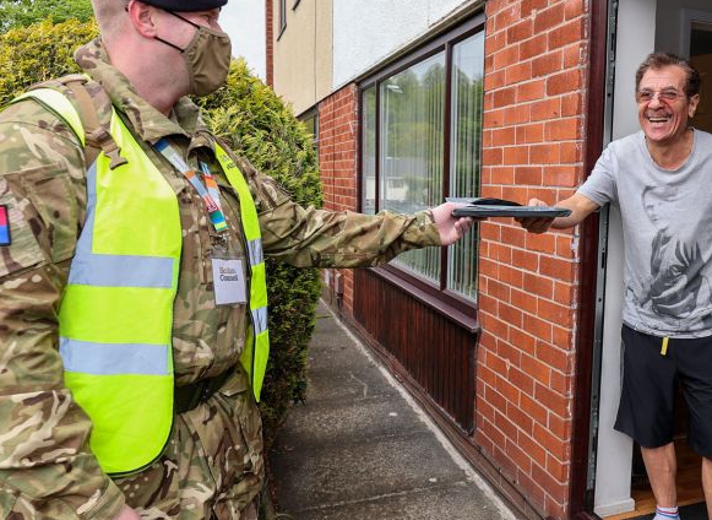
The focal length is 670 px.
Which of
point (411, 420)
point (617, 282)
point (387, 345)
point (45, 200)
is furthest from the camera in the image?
point (387, 345)

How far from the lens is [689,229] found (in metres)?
2.51

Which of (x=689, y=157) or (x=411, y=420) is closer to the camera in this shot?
(x=689, y=157)

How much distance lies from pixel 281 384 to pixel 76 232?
2.24 m

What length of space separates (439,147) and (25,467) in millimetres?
4004

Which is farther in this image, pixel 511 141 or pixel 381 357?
pixel 381 357

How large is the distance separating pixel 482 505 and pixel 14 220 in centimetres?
292

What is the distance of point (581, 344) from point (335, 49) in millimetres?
5735

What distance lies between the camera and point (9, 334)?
127cm

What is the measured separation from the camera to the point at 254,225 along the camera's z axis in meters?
1.80

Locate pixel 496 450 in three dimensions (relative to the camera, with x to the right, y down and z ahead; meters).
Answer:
(0.77, 1.04, 3.63)

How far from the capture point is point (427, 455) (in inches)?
163

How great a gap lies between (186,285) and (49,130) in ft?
1.36

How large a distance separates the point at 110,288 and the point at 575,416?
7.22ft

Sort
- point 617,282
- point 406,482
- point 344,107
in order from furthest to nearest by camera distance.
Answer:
point 344,107 → point 406,482 → point 617,282

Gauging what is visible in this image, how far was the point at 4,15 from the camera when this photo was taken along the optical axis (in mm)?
11647

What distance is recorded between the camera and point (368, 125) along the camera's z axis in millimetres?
6653

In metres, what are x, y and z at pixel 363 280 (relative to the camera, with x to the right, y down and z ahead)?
(0.08, 0.21, 6.81)

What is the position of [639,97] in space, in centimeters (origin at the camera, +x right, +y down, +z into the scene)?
(108, -62, 253)

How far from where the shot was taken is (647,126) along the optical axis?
2.50 metres

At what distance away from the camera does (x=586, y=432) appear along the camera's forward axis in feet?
9.59

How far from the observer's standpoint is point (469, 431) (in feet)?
13.2

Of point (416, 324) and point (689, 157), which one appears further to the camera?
point (416, 324)
